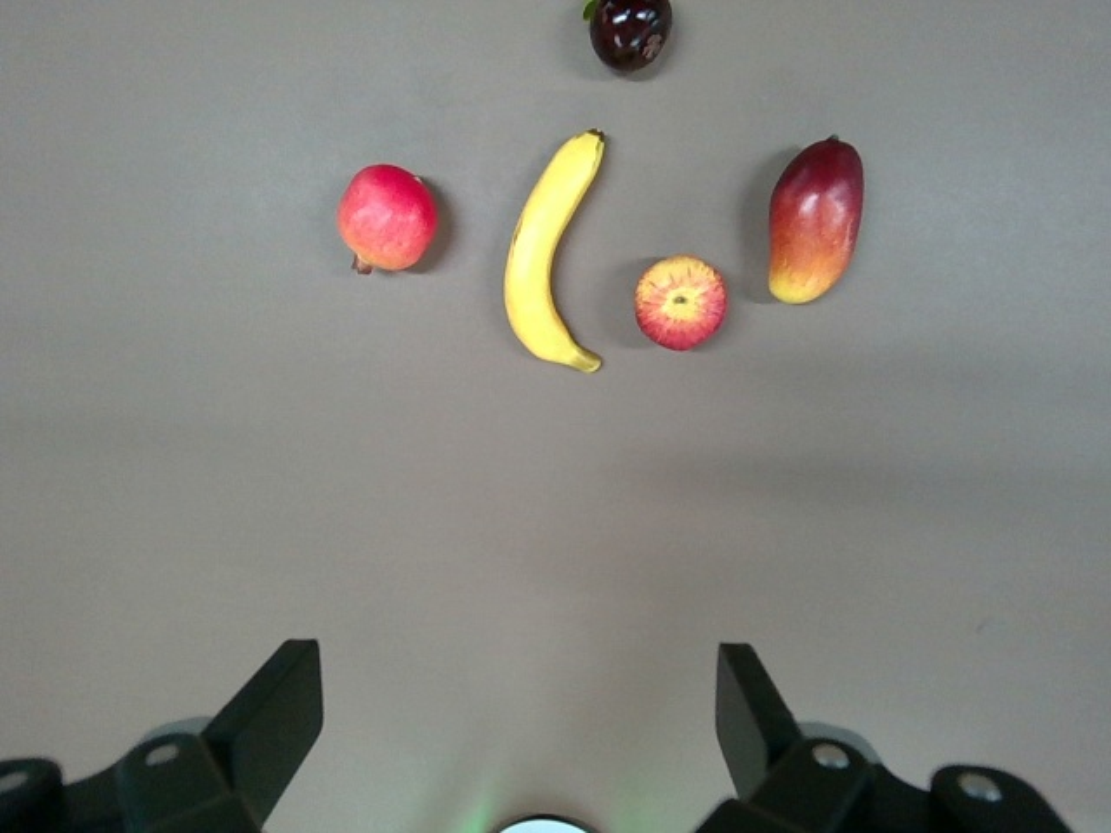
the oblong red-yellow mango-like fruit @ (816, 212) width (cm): 6
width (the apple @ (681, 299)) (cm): 7
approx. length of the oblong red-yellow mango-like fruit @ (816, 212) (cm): 11
